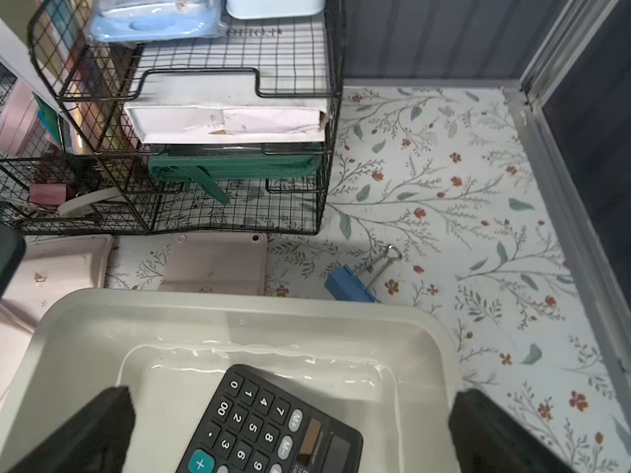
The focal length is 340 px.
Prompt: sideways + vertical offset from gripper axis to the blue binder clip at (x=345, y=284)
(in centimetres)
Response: right: 5.5, down: 15.4

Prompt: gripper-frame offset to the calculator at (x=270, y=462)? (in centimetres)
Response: left: 2.2, down: 22.3, forward: 11.0

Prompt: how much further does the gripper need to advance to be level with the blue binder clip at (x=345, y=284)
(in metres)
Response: 0.250

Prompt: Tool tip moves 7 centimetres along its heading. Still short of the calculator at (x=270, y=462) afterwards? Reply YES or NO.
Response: YES.

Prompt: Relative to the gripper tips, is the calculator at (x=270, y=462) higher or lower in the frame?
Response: Lower.

